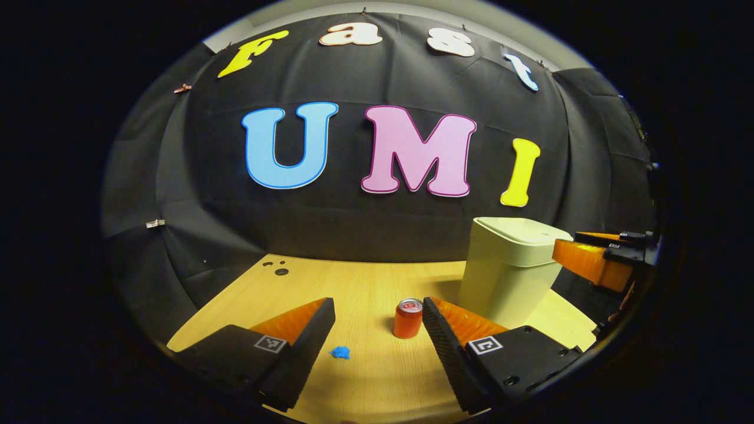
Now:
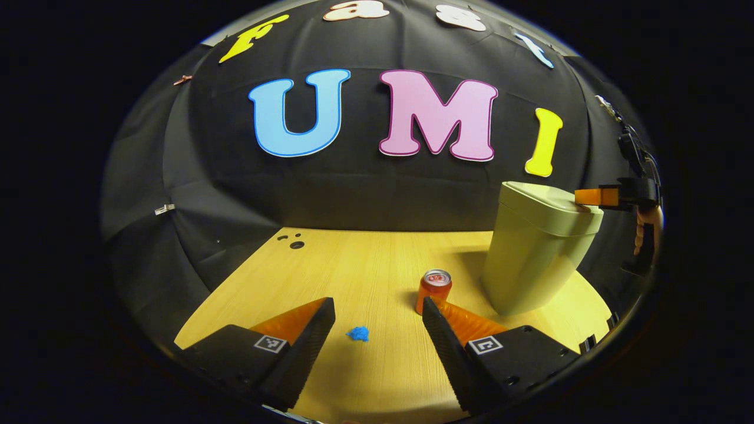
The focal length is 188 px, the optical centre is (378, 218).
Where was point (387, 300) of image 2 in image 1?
[367, 324]
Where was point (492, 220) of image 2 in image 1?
[465, 251]
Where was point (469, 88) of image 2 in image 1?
[448, 123]
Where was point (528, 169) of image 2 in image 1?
[503, 201]
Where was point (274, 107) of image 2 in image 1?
[265, 136]
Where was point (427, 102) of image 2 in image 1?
[408, 140]
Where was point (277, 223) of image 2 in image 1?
[263, 250]
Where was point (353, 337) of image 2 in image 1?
[335, 355]
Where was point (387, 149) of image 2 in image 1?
[369, 186]
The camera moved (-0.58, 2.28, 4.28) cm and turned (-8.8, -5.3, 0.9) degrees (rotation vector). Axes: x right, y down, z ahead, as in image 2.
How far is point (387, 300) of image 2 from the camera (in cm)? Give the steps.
Same point in image 1: (367, 324)
Lens distortion: too large to triangulate
Estimated depth ≈ 39.0 cm
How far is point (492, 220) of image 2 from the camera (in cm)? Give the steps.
Same point in image 1: (465, 251)
Lens distortion: too large to triangulate
Estimated depth ≈ 60.9 cm
